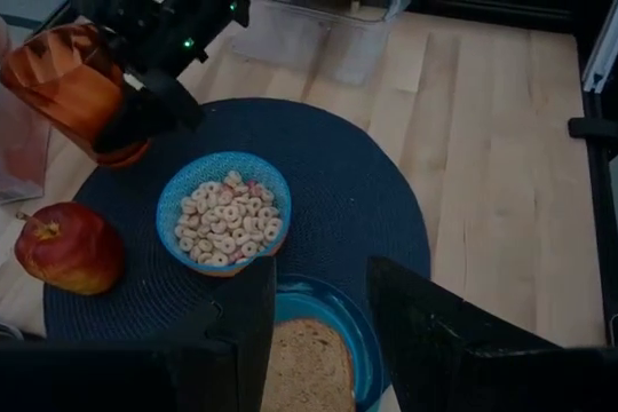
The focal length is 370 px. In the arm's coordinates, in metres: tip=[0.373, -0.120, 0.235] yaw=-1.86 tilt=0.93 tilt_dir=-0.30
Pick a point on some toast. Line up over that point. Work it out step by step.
Toast: at (308, 366)
Spot straight below the gripper: (301, 388)
Offset right in the picture ≈ 0.006 m
Offset up in the picture ≈ 0.016 m
Picture right, in the arm's axes = (cos(yaw), sin(yaw)) = (cos(-1.86), sin(-1.86)) = (-0.285, -0.958)
Picture up, in the arm's axes = (-sin(yaw), cos(yaw)) = (0.958, -0.285)
Move = offset right × picture right + offset up × picture up = 0.006 × (-0.285, -0.958) + 0.016 × (0.958, -0.285) = (0.014, -0.010) m
New position = tip + move = (0.373, -0.120) + (0.014, -0.010) = (0.387, -0.130) m
Distance to move = √(0.014² + (-0.010)²) = 0.017 m
Already lined up (within 0.02 m)? 0.017 < 0.02, so yes
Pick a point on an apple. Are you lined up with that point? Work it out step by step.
Apple: at (69, 247)
Spot straight below the gripper: (301, 388)
Offset right in the picture ≈ -0.186 m
Offset up in the picture ≈ 0.092 m
Picture right, in the arm's axes = (cos(yaw), sin(yaw)) = (cos(-1.86), sin(-1.86)) = (-0.285, -0.958)
Picture up, in the arm's axes = (-sin(yaw), cos(yaw)) = (0.958, -0.285)
Move = offset right × picture right + offset up × picture up = -0.186 × (-0.285, -0.958) + 0.092 × (0.958, -0.285) = (0.141, 0.152) m
New position = tip + move = (0.373, -0.120) + (0.141, 0.152) = (0.514, 0.032) m
Distance to move = √(0.141² + 0.152²) = 0.207 m
Lined up (within 0.02 m)? 0.207 ≥ 0.02, so no
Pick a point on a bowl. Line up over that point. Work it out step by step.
Bowl: at (226, 213)
Spot straight below the gripper: (301, 388)
Offset right in the picture ≈ -0.068 m
Offset up in the picture ≈ 0.137 m
Picture right, in the arm's axes = (cos(yaw), sin(yaw)) = (cos(-1.86), sin(-1.86)) = (-0.285, -0.958)
Picture up, in the arm's axes = (-sin(yaw), cos(yaw)) = (0.958, -0.285)
Move = offset right × picture right + offset up × picture up = -0.068 × (-0.285, -0.958) + 0.137 × (0.958, -0.285) = (0.151, 0.026) m
New position = tip + move = (0.373, -0.120) + (0.151, 0.026) = (0.524, -0.094) m
Distance to move = √(0.151² + 0.026²) = 0.153 m
Already lined up (within 0.02 m)? 0.153 ≥ 0.02, so no
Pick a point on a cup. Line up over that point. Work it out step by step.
Cup: at (65, 82)
Spot straight below the gripper: (301, 388)
Offset right in the picture ≈ -0.201 m
Offset up in the picture ≈ 0.216 m
Picture right, in the arm's axes = (cos(yaw), sin(yaw)) = (cos(-1.86), sin(-1.86)) = (-0.285, -0.958)
Picture up, in the arm's axes = (-sin(yaw), cos(yaw)) = (0.958, -0.285)
Move = offset right × picture right + offset up × picture up = -0.201 × (-0.285, -0.958) + 0.216 × (0.958, -0.285) = (0.264, 0.131) m
New position = tip + move = (0.373, -0.120) + (0.264, 0.131) = (0.637, 0.011) m
Distance to move = √(0.264² + 0.131²) = 0.295 m
Already lined up (within 0.02 m)? 0.295 ≥ 0.02, so no
